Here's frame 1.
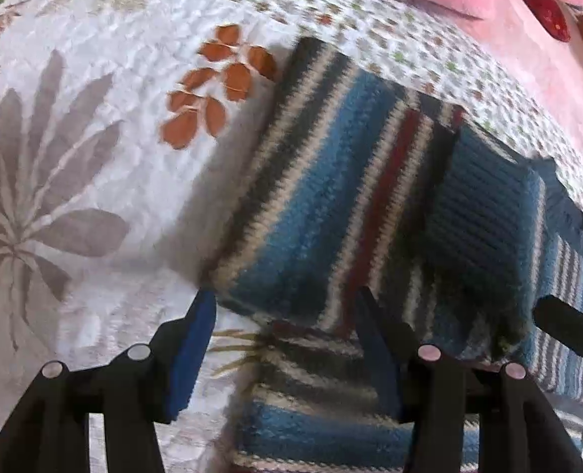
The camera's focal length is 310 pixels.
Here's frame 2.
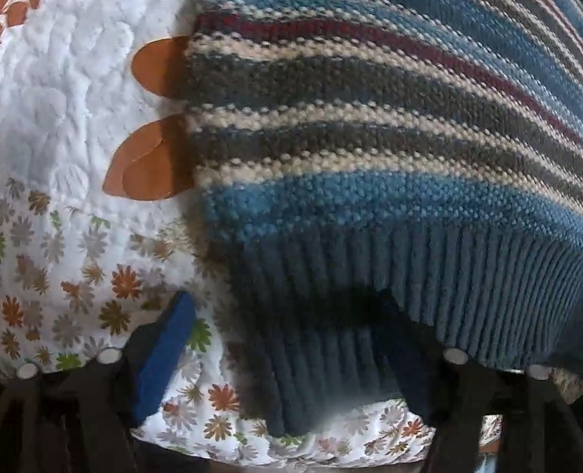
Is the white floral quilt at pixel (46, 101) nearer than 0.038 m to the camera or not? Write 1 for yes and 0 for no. 0
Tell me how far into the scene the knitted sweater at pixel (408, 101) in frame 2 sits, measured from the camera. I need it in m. Roughly 0.112 m from the viewpoint.
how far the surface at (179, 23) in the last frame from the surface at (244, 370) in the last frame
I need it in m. approx 0.154 m
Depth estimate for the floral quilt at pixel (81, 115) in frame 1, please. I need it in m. I'd say 0.153 m.
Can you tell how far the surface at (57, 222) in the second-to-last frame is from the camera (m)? About 0.144 m.
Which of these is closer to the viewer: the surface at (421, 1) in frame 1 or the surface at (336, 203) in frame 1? The closer one is the surface at (336, 203) in frame 1.
